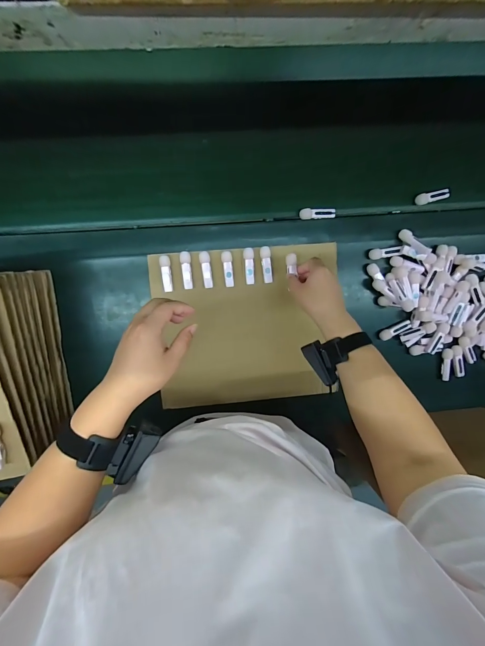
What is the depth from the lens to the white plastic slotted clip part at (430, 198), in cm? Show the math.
Edge pixels: (414, 201), (450, 192)
Real size parallel to the image plane: about 7.1 cm
Size in pixels = sqrt((450 - 414)^2 + (201 - 192)^2) = 37 px
Focal length: about 310 px
Distance = focal length * real size / size in pixels = 310 * 7.1 / 37 = 59.5 cm
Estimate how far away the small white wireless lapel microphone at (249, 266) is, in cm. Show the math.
Edge pixels: (248, 247), (249, 285)
Real size parallel to the image plane: about 6.9 cm
Size in pixels = sqrt((249 - 248)^2 + (285 - 247)^2) = 38 px
Distance = focal length * real size / size in pixels = 310 * 6.9 / 38 = 56.3 cm
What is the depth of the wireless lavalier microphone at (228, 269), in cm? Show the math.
Edge pixels: (226, 250), (229, 287)
Real size parallel to the image plane: about 6.8 cm
Size in pixels = sqrt((229 - 226)^2 + (287 - 250)^2) = 37 px
Distance = focal length * real size / size in pixels = 310 * 6.8 / 37 = 57.0 cm
